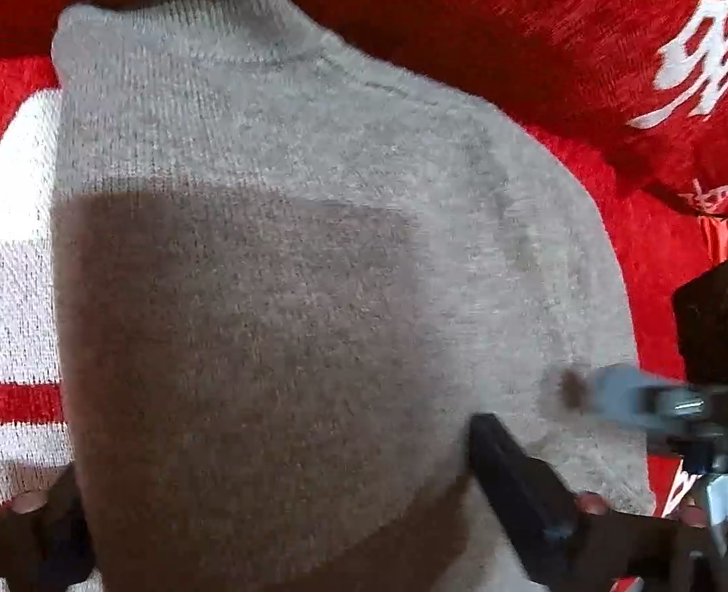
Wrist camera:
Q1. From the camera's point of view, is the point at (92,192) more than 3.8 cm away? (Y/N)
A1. Y

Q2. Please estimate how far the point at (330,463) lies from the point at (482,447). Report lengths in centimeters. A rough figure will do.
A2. 5 cm

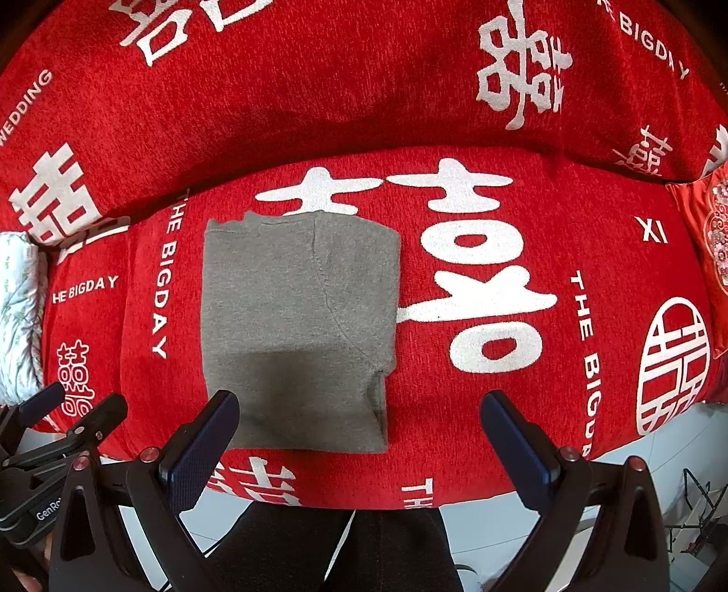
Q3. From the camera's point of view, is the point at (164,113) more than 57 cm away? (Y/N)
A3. N

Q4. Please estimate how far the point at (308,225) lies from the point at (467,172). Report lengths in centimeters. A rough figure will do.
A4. 24 cm

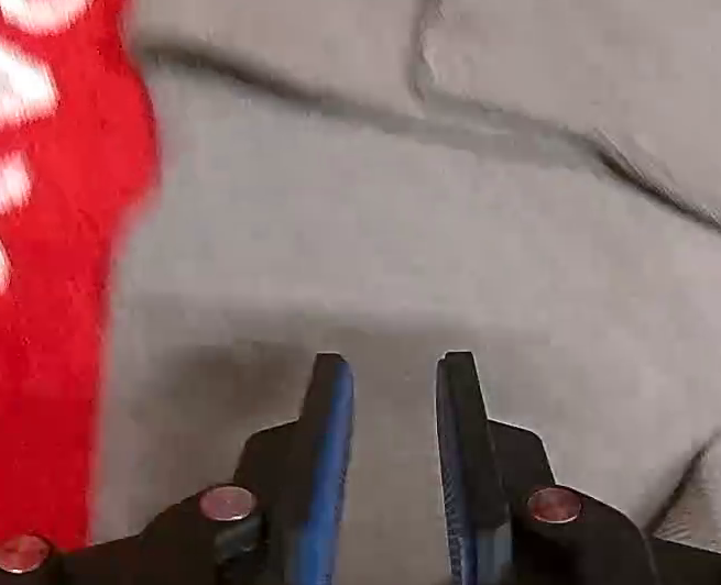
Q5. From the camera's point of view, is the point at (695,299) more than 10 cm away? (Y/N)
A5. Y

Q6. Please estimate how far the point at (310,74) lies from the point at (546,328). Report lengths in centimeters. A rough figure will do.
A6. 11 cm

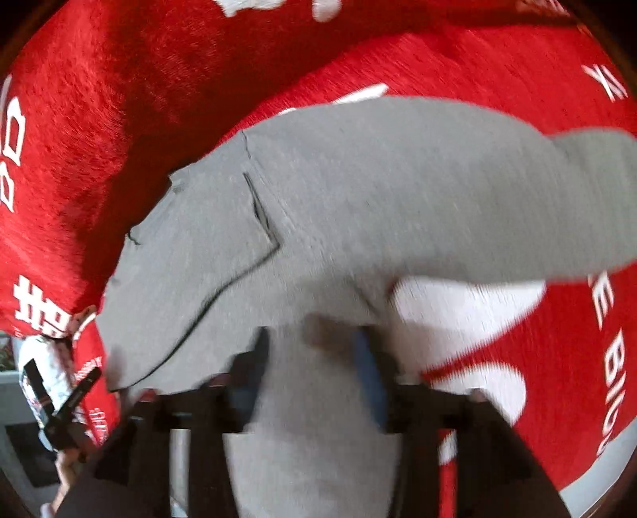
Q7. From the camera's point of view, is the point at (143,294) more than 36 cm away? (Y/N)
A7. N

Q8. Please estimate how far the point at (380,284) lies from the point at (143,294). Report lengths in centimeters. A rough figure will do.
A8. 25 cm

